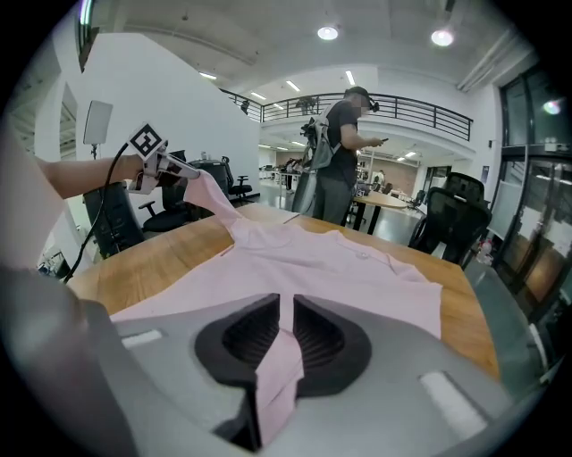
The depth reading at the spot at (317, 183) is 1070 millimetres.
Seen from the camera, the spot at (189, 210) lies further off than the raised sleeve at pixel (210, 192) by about 995 millimetres.
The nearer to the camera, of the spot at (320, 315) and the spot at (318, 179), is the spot at (320, 315).
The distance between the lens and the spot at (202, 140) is 2035 millimetres.
